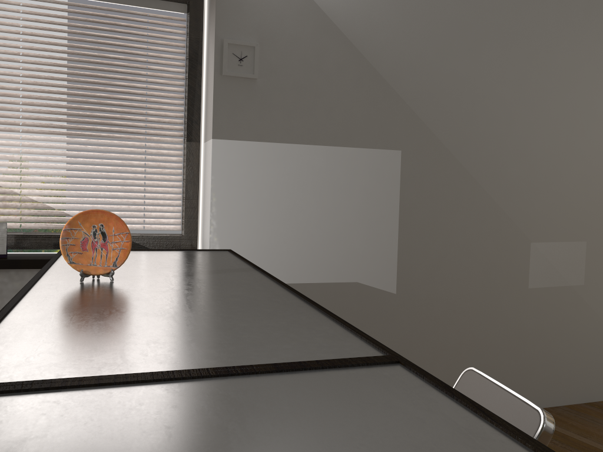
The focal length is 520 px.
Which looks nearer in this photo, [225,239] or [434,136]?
[225,239]

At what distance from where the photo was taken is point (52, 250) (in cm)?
1343

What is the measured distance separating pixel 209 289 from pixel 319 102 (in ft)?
5.71

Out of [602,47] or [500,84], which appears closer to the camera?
[500,84]

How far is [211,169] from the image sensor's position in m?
2.69

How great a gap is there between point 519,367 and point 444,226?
112cm

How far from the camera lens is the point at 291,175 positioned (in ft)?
9.27

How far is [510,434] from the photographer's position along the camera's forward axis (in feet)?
1.92

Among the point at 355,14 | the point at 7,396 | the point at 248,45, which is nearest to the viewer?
the point at 7,396

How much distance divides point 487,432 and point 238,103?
2.35 meters

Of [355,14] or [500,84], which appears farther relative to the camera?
[500,84]

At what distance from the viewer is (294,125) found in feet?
9.22

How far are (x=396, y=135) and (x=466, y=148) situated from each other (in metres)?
0.48

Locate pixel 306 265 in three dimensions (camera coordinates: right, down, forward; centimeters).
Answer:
(3, 22, 289)

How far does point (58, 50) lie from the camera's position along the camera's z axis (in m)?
2.70

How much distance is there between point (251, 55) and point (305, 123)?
1.49 ft

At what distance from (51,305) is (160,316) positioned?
9.9 inches

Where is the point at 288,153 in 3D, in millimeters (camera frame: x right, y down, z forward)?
(-71, -388, 2812)

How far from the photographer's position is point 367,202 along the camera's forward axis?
2984 millimetres

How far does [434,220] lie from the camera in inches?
123

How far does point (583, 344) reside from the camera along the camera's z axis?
358 centimetres

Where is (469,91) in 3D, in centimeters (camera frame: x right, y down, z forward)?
(101, -81, 314)

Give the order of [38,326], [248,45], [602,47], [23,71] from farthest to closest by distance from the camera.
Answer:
[23,71] > [602,47] > [248,45] > [38,326]
